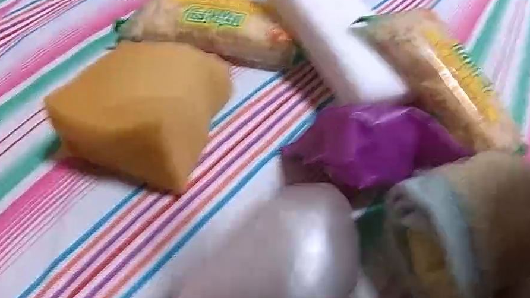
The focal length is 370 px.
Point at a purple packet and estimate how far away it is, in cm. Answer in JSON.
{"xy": [367, 141], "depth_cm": 12.1}
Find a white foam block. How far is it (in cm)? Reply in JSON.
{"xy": [337, 40], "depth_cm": 16.3}
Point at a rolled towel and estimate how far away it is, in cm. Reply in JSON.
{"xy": [467, 241], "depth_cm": 10.3}
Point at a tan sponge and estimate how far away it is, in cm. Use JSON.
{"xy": [140, 111], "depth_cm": 12.4}
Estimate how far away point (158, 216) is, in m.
0.139
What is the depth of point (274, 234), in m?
0.089
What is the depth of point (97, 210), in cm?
13.7
